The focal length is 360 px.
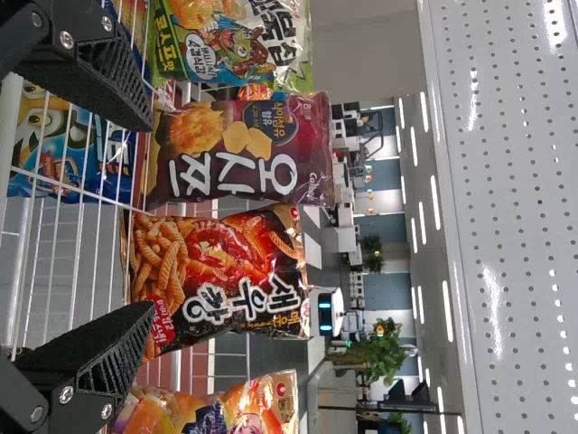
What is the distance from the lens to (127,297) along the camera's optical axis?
0.383 metres

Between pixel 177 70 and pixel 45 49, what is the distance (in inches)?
15.25

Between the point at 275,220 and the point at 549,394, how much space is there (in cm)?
34.4

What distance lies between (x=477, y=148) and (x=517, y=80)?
0.328 feet

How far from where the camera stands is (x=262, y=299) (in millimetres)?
398

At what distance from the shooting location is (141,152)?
0.428 metres

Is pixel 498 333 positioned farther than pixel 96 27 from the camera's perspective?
Yes

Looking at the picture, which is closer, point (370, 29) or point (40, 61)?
point (40, 61)

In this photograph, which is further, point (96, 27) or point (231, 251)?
point (231, 251)

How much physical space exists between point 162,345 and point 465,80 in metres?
0.472

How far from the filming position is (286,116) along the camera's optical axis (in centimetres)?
44.1

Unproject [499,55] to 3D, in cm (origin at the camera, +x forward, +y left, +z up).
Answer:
(43.9, -25.7, 19.9)

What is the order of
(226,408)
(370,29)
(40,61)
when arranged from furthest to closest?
(370,29)
(226,408)
(40,61)

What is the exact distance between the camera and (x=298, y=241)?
0.438m

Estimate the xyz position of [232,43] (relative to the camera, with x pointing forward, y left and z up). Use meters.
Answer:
(0.459, 0.078, 0.222)

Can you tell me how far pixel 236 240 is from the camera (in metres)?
0.400

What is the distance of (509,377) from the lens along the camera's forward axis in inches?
14.75

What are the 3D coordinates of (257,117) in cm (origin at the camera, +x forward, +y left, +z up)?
(43.2, 4.3, 11.8)

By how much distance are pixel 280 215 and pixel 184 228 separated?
0.371ft

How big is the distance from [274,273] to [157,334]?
0.138 metres

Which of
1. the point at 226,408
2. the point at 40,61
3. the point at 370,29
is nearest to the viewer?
the point at 40,61

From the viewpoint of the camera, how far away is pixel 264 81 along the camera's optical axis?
496mm

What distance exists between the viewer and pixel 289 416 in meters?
0.406
